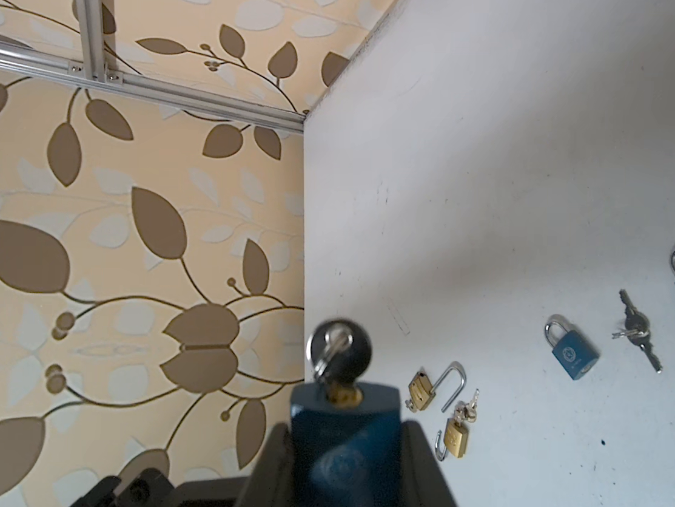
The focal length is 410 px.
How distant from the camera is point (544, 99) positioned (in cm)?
34.5

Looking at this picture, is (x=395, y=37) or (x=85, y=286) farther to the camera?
(x=85, y=286)

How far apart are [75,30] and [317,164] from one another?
0.47 meters

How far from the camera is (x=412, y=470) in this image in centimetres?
7.7

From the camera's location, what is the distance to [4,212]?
70.2 cm

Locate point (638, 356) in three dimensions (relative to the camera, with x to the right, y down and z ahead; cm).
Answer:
(20.4, 6.4, 27.7)

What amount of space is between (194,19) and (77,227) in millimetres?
403

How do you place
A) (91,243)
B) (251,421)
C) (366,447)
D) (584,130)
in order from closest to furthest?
(366,447) → (584,130) → (91,243) → (251,421)

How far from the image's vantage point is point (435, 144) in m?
0.48

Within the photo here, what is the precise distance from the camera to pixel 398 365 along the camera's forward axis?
0.53m

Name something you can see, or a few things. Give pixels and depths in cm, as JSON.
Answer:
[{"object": "blue padlock", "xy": [343, 457], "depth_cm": 8.4}, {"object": "key", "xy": [340, 350], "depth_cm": 9.3}]

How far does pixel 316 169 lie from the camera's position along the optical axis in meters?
0.82

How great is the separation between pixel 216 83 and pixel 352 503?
2.896ft

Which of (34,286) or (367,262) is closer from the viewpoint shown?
(367,262)

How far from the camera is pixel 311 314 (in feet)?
2.60

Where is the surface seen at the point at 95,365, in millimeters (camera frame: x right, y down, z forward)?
(-408, 174, 726)

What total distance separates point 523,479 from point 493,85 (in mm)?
340

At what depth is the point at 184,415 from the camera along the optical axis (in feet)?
2.54
